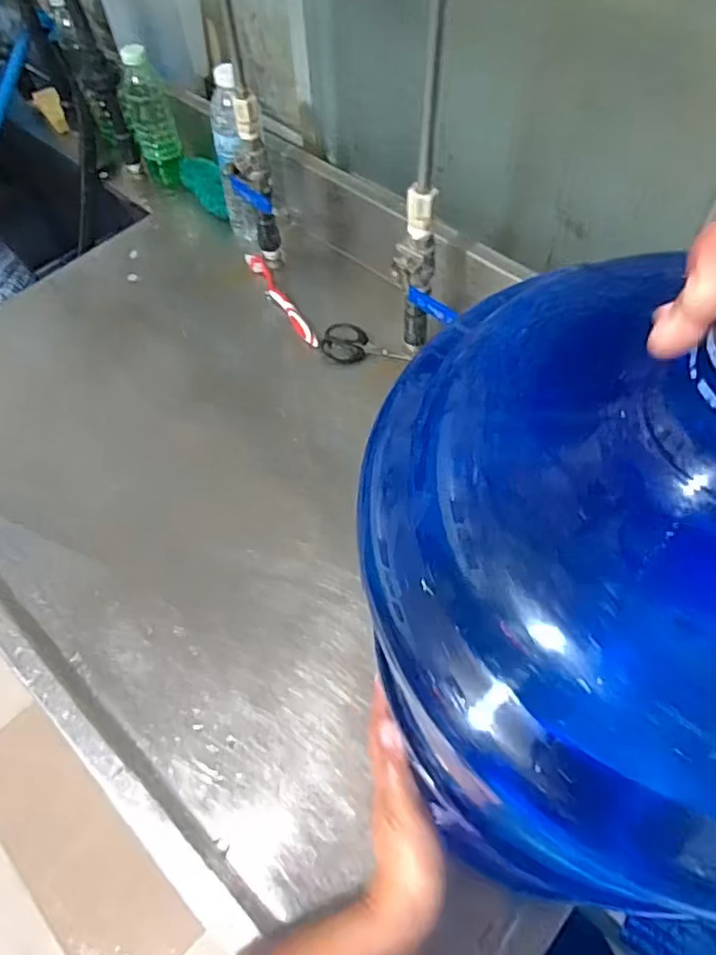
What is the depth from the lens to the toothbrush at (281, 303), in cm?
78.9
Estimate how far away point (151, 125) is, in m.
0.860
